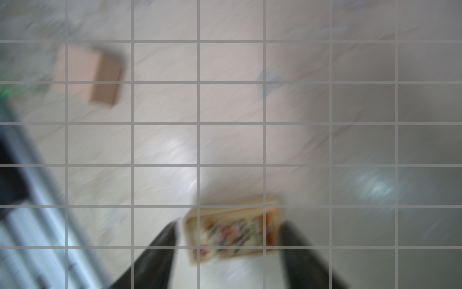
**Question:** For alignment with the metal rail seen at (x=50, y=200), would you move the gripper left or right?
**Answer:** Left

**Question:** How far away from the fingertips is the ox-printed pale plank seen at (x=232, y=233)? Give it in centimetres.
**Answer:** 0.8 centimeters

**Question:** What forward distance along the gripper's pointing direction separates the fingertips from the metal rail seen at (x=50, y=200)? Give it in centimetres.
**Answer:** 3.6 centimeters

